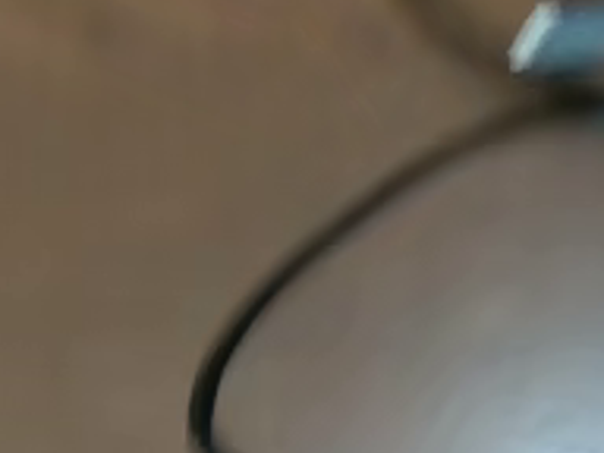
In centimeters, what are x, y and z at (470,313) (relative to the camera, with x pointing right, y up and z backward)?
(4.1, -2.1, -24.0)

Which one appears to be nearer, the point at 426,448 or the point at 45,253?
the point at 426,448

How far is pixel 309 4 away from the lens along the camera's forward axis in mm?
258

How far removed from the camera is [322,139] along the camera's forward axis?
259 millimetres

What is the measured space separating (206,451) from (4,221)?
0.092 metres

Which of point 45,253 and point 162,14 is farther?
point 45,253

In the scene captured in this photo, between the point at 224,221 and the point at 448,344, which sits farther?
the point at 224,221

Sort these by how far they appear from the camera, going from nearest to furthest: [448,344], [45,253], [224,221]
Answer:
1. [448,344]
2. [224,221]
3. [45,253]

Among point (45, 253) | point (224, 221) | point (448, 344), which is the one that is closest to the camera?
point (448, 344)

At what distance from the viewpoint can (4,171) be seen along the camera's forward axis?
315 millimetres

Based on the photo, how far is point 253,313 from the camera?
0.273m

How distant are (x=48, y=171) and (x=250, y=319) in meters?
0.076

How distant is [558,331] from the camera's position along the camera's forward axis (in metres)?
0.229

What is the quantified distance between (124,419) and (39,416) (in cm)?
3.2

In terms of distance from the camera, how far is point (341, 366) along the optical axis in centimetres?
26.0

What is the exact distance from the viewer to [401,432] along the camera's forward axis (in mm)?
252

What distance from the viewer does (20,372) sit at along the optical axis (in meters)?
0.317

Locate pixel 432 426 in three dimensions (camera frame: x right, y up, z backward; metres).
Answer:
(0.033, -0.049, -0.247)

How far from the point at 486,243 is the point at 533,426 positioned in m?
0.045

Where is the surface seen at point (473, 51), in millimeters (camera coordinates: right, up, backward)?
(40, 40, -236)

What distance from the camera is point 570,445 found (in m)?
0.229

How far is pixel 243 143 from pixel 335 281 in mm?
43

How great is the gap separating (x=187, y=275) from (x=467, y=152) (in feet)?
0.287
